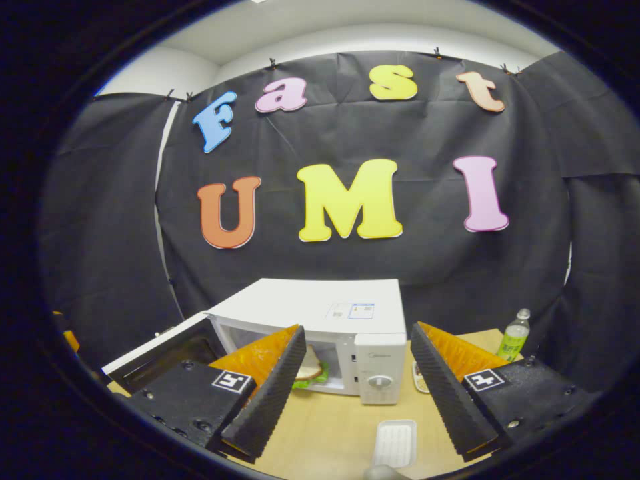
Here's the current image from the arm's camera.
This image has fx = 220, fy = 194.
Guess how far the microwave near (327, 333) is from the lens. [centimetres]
33.0 cm

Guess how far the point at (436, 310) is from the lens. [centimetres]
64.7 cm

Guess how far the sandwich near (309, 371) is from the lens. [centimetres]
42.6 cm

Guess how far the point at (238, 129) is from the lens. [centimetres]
73.5 cm

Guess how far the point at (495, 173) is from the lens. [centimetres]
52.5 cm

